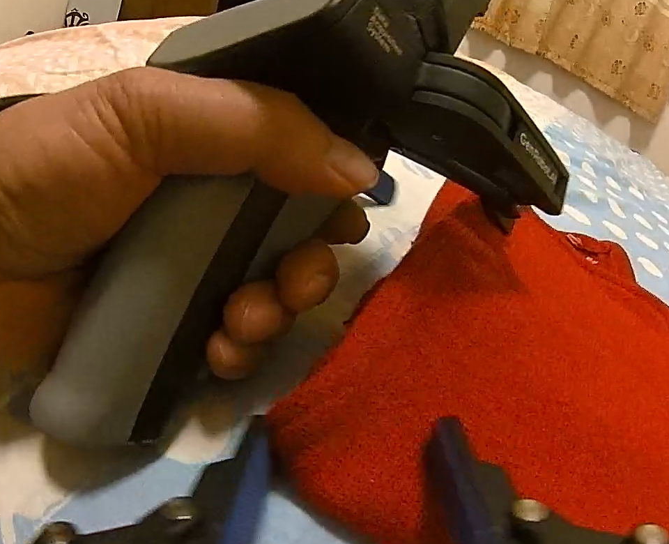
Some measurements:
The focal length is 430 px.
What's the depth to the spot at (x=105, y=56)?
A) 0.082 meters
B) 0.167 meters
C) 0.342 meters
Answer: C
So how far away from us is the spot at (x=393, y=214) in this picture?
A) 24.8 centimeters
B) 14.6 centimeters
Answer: A
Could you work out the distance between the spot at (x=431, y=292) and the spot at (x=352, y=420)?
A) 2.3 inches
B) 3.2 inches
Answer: A
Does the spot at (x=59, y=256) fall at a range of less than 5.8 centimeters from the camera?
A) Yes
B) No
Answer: B
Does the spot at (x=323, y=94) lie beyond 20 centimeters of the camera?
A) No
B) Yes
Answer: A
